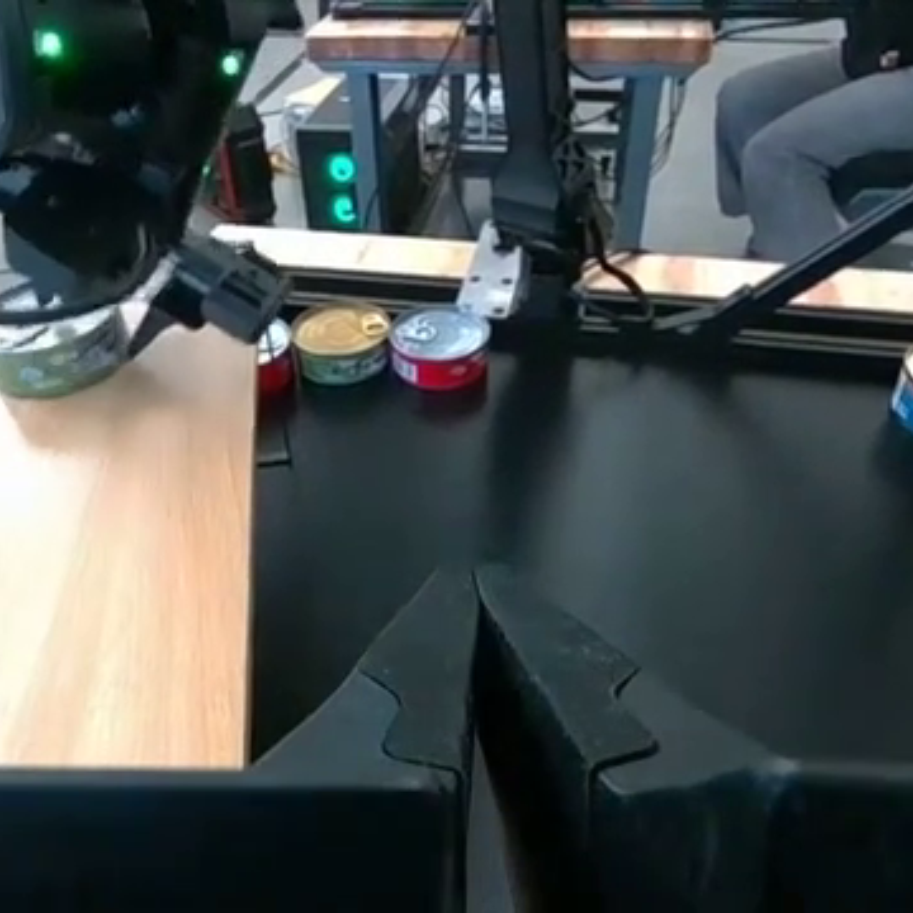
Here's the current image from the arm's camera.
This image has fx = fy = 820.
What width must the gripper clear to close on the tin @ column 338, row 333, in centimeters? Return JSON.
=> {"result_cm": 8.0}
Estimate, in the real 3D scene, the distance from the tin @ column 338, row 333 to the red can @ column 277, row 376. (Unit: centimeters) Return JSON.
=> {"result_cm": 6.8}
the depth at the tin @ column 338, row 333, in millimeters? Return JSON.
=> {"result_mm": 728}
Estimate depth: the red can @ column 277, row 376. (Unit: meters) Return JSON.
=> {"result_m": 0.709}
